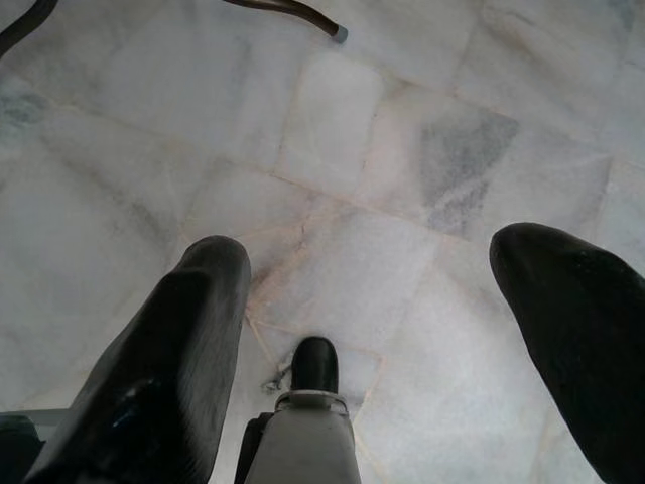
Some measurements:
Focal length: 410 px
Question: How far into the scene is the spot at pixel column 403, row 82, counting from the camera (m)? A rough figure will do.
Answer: 0.73 m or so.

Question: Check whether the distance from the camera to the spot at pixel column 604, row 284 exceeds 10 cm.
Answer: no

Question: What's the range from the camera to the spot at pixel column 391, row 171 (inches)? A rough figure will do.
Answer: Estimated at 28 in.

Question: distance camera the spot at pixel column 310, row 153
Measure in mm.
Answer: Estimated at 703 mm.

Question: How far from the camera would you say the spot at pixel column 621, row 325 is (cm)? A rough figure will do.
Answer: Somewhere near 6 cm.

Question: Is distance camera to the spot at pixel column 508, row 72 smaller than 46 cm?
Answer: no

